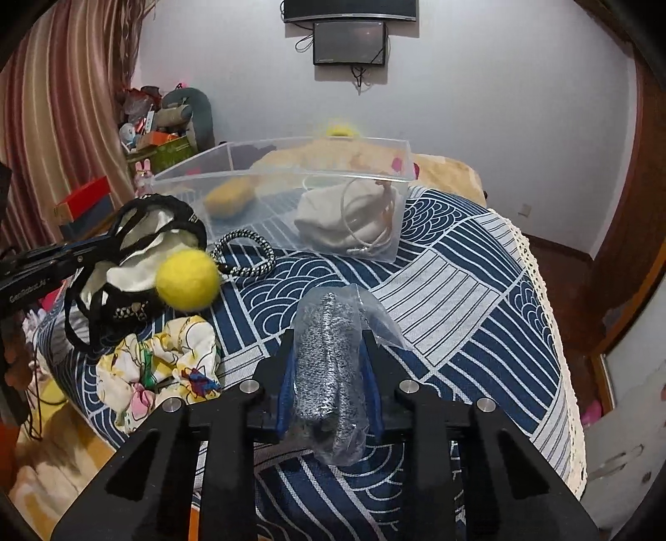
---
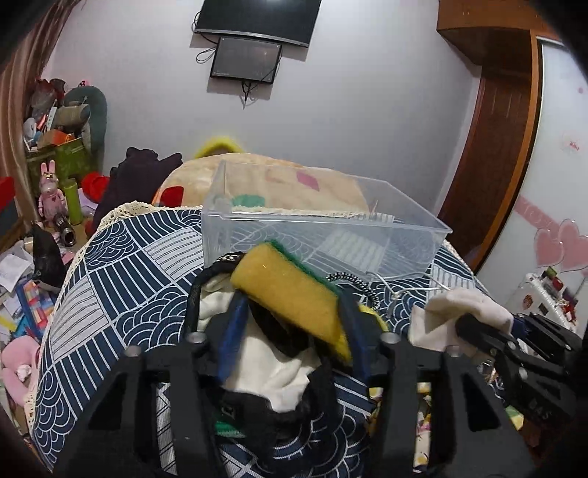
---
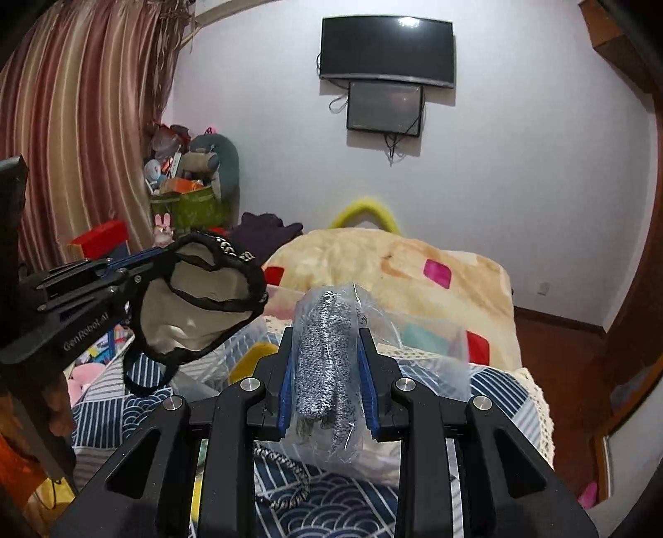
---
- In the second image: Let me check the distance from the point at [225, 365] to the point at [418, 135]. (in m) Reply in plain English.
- I get 2.103 metres.
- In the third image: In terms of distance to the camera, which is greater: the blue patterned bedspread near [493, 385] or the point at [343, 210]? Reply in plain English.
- Probably the point at [343, 210].
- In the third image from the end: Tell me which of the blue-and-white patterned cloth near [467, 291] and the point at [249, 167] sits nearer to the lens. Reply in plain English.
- The blue-and-white patterned cloth near [467, 291], by the look of it.
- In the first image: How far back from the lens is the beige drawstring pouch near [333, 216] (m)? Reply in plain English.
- About 0.187 metres.
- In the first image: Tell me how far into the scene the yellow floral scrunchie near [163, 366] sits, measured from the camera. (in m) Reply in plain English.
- It's roughly 0.121 metres from the lens.
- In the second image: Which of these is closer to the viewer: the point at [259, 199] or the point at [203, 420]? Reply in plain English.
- It's the point at [203, 420].
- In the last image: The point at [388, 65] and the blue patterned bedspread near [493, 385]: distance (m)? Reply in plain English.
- Roughly 1.419 metres.
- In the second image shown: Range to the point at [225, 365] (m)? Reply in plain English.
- Close to 0.069 metres.
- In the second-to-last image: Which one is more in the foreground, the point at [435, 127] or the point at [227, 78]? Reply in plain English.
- The point at [227, 78].
